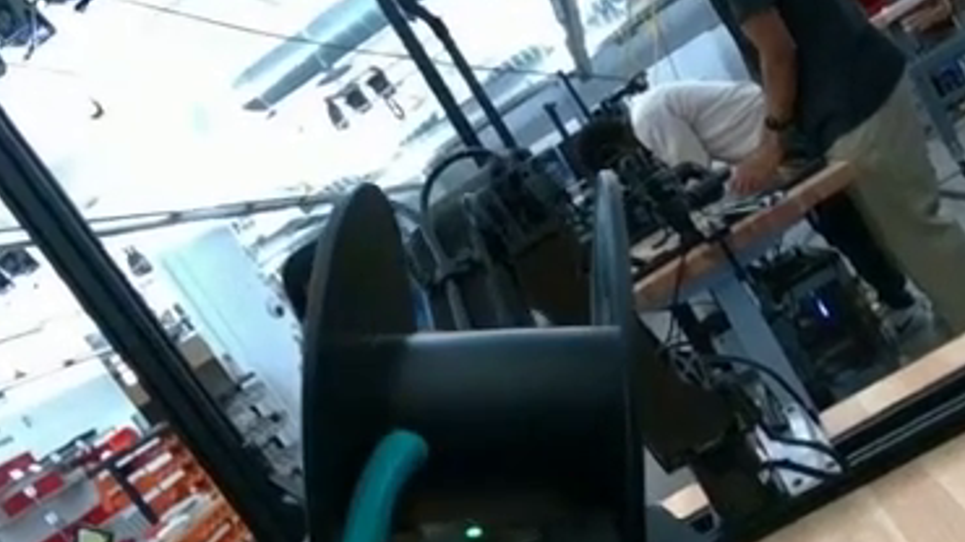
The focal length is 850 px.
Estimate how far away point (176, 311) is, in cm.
475.6
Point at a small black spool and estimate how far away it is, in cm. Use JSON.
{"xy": [509, 394], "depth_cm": 11.1}
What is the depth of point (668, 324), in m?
2.36
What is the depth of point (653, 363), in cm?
62.0
